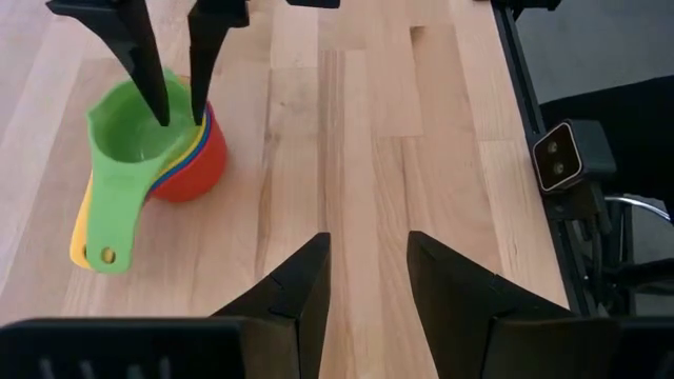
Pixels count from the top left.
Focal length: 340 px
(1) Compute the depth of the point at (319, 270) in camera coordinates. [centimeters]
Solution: 7.8 cm
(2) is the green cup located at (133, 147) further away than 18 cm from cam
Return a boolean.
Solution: true
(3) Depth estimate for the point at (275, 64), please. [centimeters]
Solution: 33.3 cm
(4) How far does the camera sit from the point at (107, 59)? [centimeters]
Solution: 33.6 cm
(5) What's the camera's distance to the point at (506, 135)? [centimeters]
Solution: 30.3 cm
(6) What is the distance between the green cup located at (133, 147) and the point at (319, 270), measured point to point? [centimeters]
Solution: 22.5 cm
